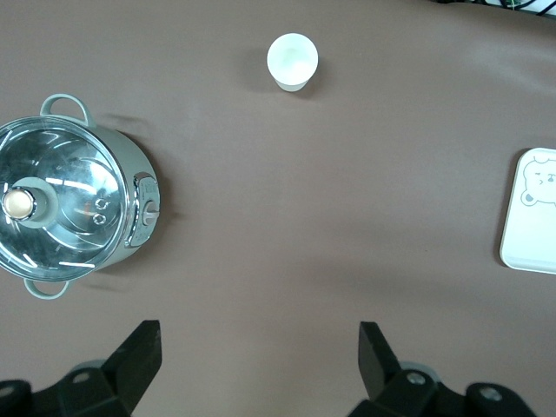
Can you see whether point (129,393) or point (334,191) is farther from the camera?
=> point (334,191)
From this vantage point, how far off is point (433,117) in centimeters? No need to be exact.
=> approximately 60 cm
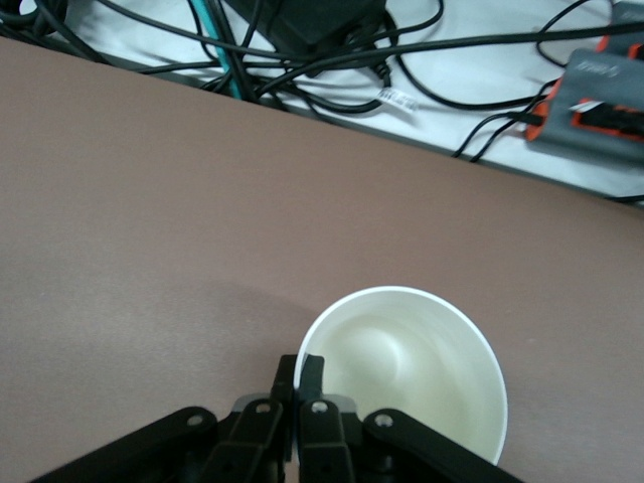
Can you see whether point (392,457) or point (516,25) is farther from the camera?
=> point (516,25)
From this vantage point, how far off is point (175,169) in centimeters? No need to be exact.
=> approximately 26 cm
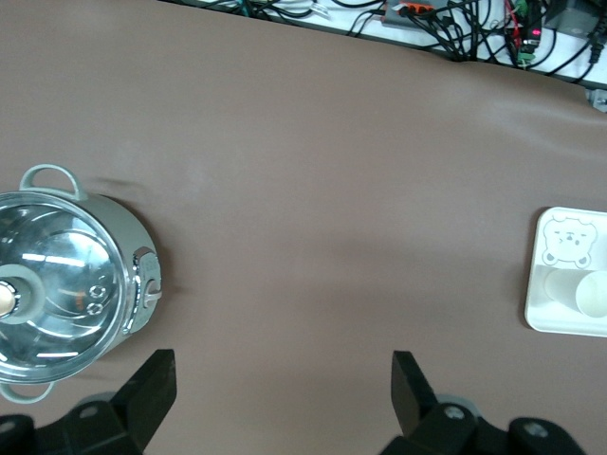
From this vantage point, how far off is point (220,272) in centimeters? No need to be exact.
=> approximately 60 cm
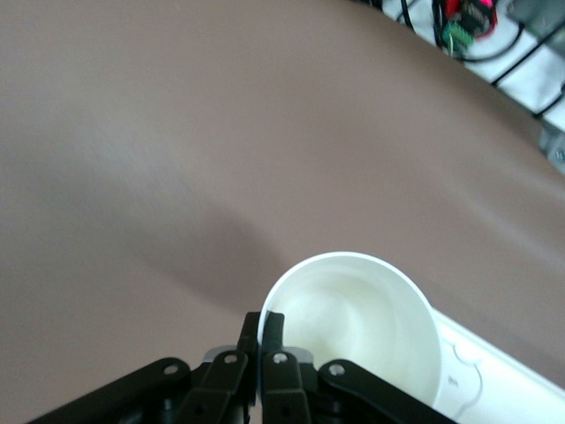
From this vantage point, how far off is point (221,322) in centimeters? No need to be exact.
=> approximately 30 cm
